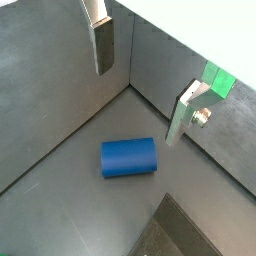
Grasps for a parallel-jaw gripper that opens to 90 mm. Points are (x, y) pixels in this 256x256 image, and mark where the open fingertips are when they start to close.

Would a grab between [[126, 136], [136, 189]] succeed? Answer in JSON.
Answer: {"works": true}

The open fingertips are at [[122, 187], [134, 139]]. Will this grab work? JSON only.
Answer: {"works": true}

